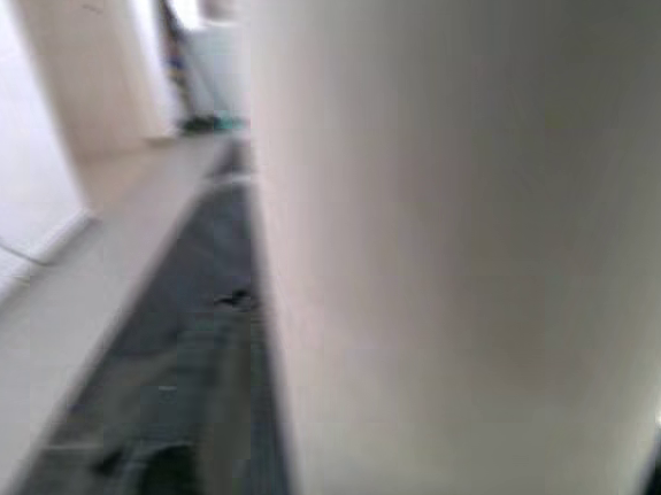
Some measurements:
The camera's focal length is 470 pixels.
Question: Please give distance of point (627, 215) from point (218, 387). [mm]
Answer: 59 mm

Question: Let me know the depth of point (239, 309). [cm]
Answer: 8.9 cm

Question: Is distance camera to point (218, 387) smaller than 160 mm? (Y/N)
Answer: Y

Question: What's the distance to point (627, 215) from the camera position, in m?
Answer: 0.050 m

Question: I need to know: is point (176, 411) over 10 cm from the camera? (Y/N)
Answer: N

